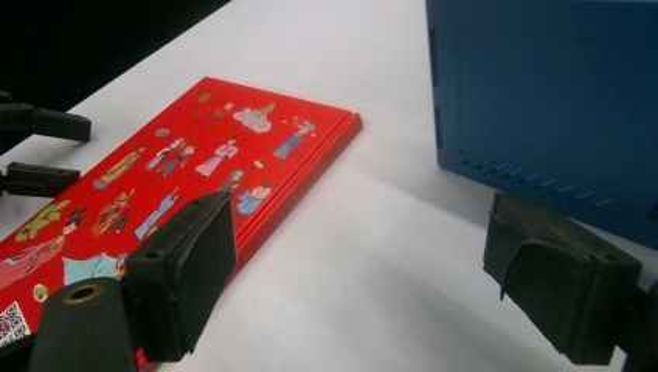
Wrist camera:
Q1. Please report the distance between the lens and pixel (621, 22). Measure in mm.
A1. Roughly 84 millimeters.

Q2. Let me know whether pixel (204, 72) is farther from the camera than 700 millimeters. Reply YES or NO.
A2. NO.

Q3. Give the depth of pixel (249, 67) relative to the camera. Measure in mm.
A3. Roughly 315 millimeters.

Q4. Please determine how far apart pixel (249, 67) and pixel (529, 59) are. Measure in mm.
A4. Roughly 261 millimeters.

